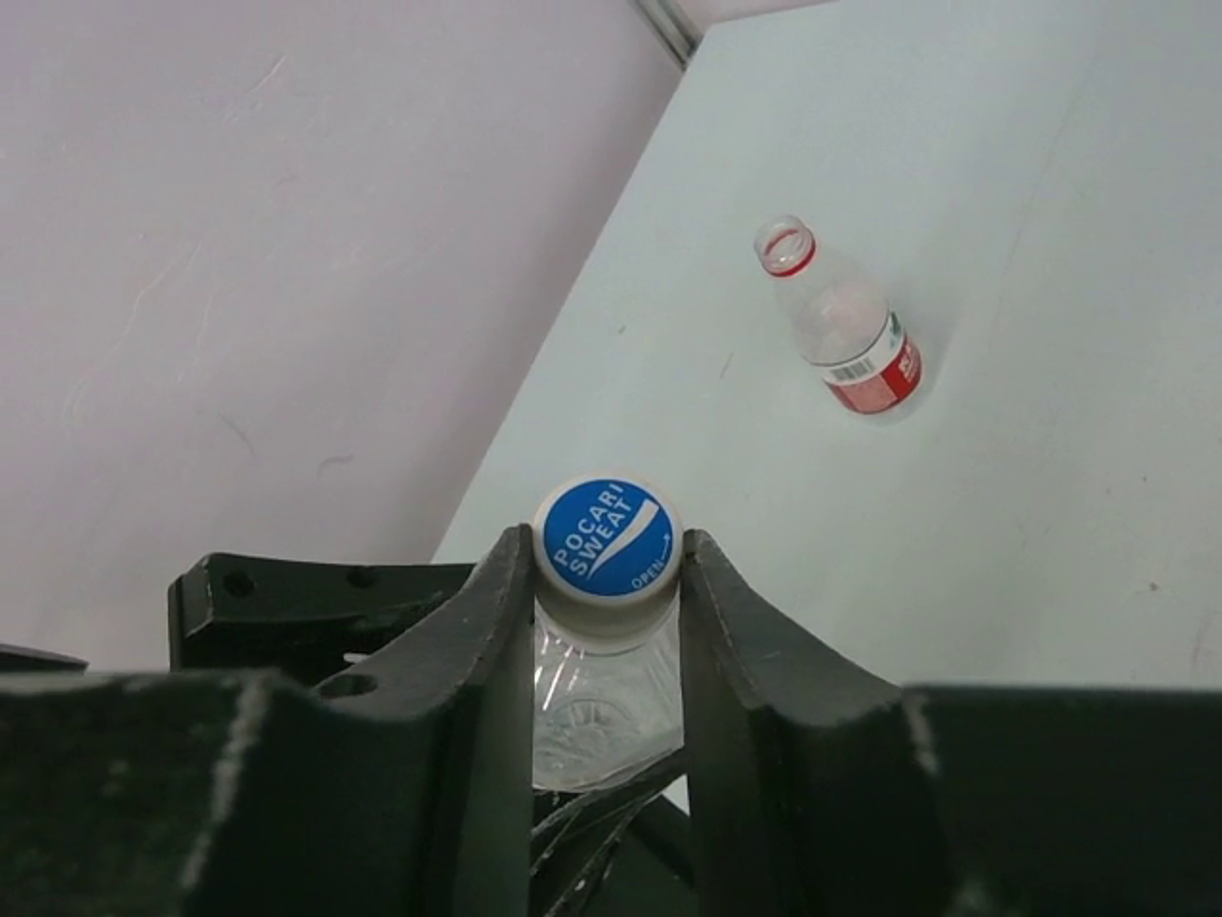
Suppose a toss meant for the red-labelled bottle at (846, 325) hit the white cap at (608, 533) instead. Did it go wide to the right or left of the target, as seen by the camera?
Left
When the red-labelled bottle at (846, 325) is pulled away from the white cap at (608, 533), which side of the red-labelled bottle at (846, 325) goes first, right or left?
Right
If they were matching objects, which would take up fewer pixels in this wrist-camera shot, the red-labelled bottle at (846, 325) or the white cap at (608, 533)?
The red-labelled bottle
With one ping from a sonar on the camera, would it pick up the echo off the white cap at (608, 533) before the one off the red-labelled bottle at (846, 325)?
Yes
